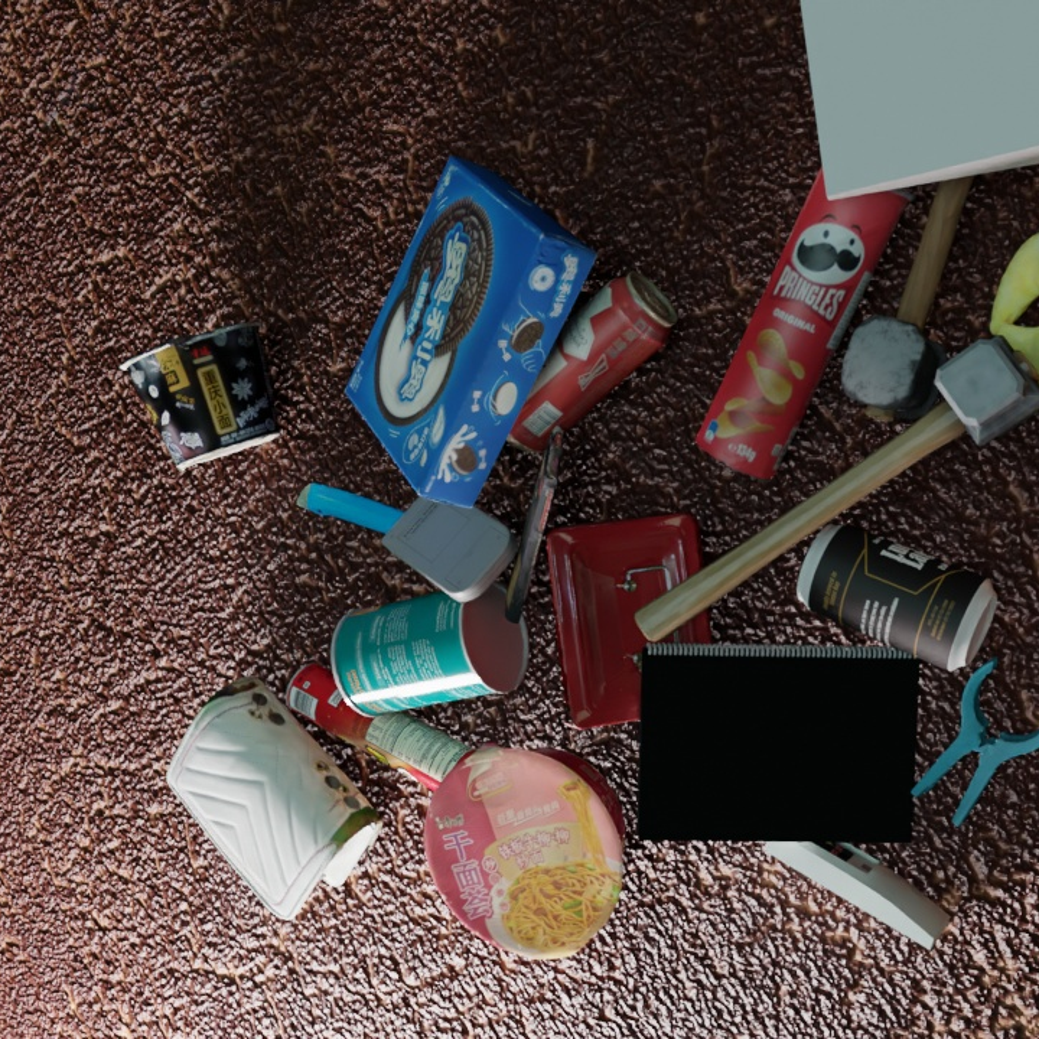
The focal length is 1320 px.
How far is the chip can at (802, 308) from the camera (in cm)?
98.7
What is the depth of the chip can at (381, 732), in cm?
122.8
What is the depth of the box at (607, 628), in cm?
107.1
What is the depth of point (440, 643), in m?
1.116
